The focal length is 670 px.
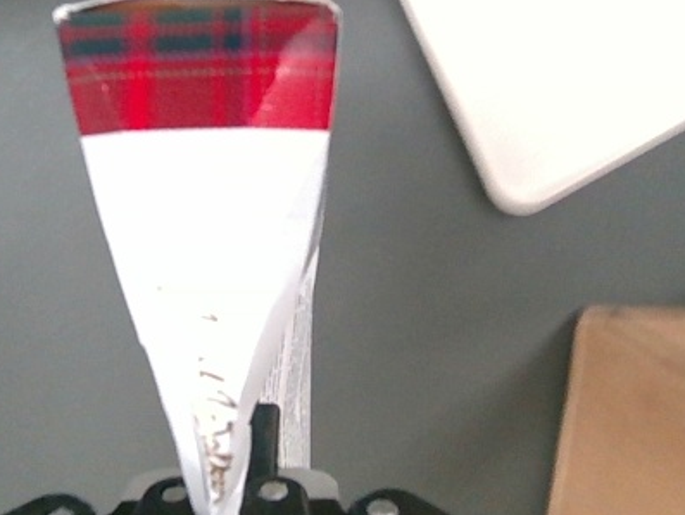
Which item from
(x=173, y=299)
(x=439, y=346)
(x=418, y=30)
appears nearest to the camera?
(x=173, y=299)

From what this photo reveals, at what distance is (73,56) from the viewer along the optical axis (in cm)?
10.0

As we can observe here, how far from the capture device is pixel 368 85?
1.661 ft

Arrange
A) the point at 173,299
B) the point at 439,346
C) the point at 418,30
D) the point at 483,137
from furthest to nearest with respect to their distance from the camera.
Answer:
the point at 439,346
the point at 483,137
the point at 418,30
the point at 173,299

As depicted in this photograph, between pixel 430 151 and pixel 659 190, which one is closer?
pixel 430 151

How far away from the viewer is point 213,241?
0.10 meters

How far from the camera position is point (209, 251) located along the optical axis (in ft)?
0.34

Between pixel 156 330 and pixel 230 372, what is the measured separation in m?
0.01

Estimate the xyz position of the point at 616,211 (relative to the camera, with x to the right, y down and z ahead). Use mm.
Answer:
(229, -39, 580)

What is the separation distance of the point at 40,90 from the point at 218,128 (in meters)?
0.41

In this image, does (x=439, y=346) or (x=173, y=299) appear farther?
(x=439, y=346)

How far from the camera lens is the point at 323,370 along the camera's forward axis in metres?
0.56

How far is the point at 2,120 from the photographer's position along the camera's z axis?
0.45m

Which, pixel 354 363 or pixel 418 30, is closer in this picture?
pixel 418 30

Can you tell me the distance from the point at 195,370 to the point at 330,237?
0.43 metres

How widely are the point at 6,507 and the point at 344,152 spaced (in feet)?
1.29

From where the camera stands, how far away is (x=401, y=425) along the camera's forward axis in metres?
0.59

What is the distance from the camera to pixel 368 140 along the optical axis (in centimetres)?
51.7

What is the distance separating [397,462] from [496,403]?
10.0 centimetres

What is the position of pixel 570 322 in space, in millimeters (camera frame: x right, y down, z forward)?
(195, 55, 598)

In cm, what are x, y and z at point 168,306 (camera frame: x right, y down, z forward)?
(-2.7, 0.8, 10.3)

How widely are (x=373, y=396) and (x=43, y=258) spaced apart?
0.29m

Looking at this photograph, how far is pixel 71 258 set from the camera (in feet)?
1.61
